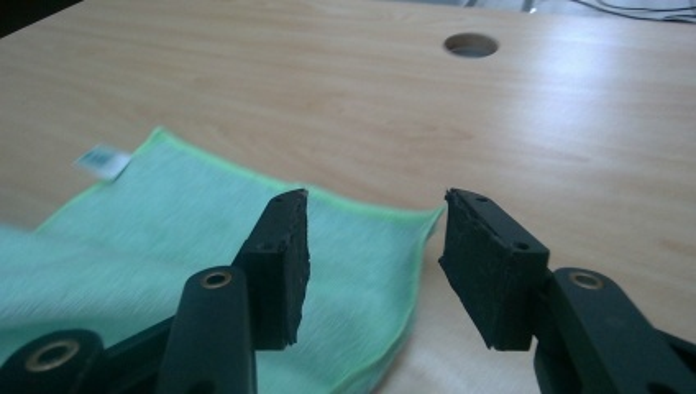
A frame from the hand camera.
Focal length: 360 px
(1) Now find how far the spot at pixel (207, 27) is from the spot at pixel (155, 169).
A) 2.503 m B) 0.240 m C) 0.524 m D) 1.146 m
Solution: B
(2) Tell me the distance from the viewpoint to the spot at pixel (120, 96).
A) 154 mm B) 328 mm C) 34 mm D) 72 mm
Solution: B
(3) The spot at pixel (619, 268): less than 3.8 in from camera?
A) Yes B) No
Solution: B
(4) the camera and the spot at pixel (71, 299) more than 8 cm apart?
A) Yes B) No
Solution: A
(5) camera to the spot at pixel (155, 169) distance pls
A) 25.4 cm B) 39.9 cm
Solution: A
